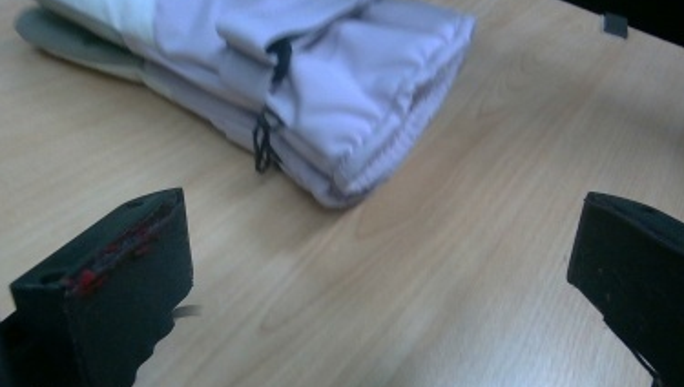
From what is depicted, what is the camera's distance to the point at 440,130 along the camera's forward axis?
0.787ft

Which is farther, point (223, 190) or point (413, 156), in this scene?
point (413, 156)

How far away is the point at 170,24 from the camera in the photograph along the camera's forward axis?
0.19 metres

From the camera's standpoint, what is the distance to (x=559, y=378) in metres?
0.15

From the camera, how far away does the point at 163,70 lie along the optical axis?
0.21 metres

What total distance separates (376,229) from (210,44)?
0.372 ft

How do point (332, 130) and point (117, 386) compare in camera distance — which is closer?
point (117, 386)

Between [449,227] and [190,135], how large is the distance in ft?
0.47

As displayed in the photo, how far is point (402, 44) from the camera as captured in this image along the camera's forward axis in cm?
17.3

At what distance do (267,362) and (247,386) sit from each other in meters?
0.01

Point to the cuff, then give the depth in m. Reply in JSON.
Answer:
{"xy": [367, 110], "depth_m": 0.159}

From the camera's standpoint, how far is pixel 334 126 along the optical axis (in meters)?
0.16

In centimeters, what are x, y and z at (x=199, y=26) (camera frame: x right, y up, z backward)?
(-6.5, 7.7, -18.1)

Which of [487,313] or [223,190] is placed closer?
[487,313]

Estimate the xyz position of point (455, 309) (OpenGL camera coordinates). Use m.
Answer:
(0.047, -0.049, -0.166)

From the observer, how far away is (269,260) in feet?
0.56

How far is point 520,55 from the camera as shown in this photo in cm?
30.8

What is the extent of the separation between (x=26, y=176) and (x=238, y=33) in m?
0.12
